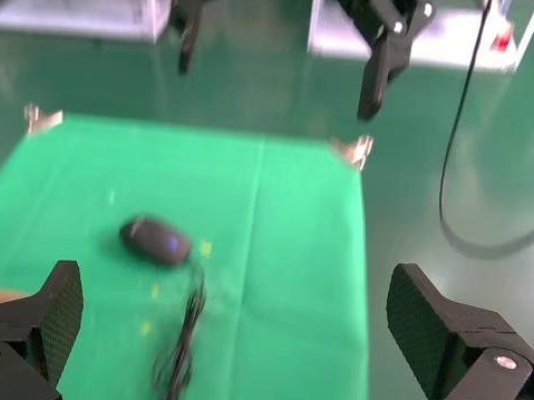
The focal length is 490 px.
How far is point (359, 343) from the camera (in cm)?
61.2
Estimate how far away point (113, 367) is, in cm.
57.9
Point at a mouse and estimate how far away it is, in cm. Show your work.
Pixel: (153, 238)
Opposite edges: (146, 258), (164, 222)
Span in the image = √((164 - 146)² + (258 - 222)²) = 40 px
Physical span ≈ 5.7 cm
Depth = focal length · physical span / span in the image = 490 · 5.7 / 40 = 69.8 cm
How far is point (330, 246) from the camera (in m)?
0.729
